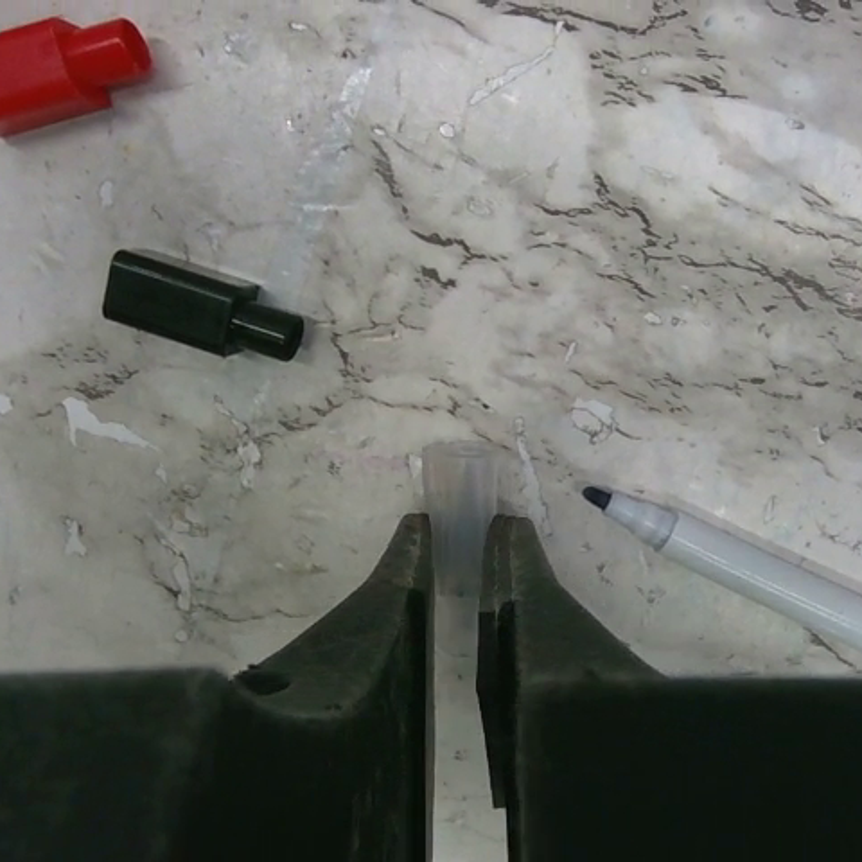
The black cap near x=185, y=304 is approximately 0.014 m in width.
